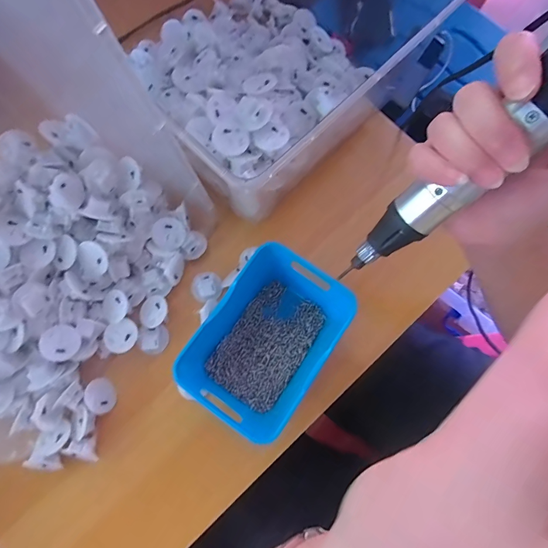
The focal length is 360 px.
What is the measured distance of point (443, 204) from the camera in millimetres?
210

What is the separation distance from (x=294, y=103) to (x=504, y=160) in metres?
0.253

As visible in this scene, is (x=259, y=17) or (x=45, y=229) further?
(x=259, y=17)

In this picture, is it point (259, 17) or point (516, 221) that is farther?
point (259, 17)

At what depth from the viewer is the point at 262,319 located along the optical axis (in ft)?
1.247

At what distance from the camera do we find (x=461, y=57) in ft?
2.080

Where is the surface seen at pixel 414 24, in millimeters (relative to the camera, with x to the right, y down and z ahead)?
(273, -487, 711)

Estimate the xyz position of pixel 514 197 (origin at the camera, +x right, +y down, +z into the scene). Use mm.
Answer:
(136, -43, 205)

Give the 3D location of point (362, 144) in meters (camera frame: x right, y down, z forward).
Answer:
(0.121, -0.179, 0.503)

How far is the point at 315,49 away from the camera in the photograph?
0.440 metres

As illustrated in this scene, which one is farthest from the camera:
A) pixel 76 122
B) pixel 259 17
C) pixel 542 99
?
pixel 259 17

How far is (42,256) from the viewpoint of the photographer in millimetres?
340

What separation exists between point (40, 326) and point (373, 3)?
827 mm

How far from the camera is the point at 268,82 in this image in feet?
1.145

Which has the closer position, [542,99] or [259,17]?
[542,99]

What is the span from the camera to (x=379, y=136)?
0.483 metres

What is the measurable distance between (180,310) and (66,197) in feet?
0.505

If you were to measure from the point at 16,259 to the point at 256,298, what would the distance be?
0.228m

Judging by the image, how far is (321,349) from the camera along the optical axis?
0.351 meters

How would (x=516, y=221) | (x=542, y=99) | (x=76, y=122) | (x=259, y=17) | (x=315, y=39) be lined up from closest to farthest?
(x=542, y=99) → (x=516, y=221) → (x=76, y=122) → (x=315, y=39) → (x=259, y=17)

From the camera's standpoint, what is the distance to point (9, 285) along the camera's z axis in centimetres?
32.3

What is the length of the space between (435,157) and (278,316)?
0.230 meters

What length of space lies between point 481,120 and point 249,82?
0.805ft
